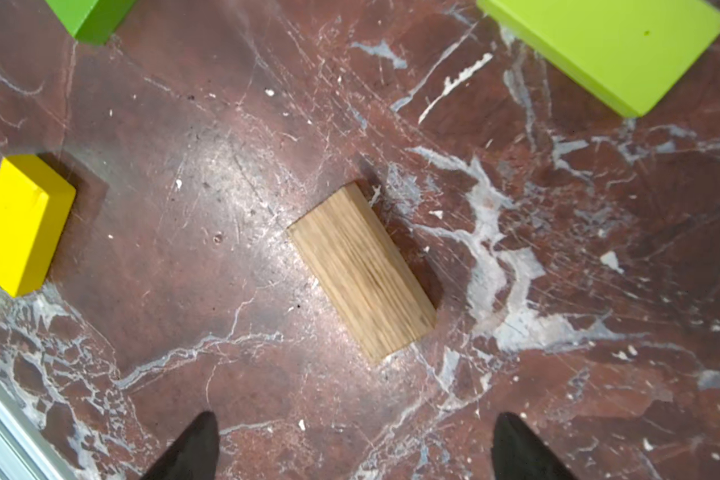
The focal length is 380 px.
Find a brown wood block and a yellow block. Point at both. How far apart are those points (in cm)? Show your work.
Brown wood block: pixel (341, 241), depth ≈ 14.3 cm
Yellow block: pixel (34, 196), depth ≈ 17.7 cm
Difference across the image ≈ 14.4 cm
Depth difference = 17.7 - 14.3 = 3.4 cm
Straight-line distance = sqrt(difference across the image^2 + depth difference^2) = sqrt(14.4^2 + 3.4^2) = 14.8 cm
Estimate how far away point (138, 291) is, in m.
0.190
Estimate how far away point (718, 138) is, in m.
0.121
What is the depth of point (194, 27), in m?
0.158
